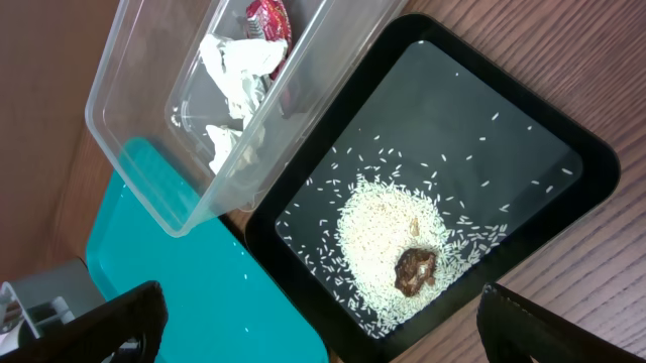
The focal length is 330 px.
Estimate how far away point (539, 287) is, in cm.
25.5
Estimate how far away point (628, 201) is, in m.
0.223
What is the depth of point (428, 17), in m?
0.256
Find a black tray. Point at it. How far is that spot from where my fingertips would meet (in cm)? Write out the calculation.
Where the fingertips would meet: pixel (319, 300), depth ~ 9.5 cm
Black tray: pixel (561, 146), depth ~ 23.8 cm
Ahead = object depth - fingertip depth = 23.8 - 9.5 = 14.3 cm
Right of the fingertips ~ 17.8 cm
Down from the fingertips ~ -5.9 cm
Distance = sqrt(ahead**2 + right**2 + down**2) = sqrt(14.3**2 + 17.8**2 + (-5.9)**2) = 23.6 cm
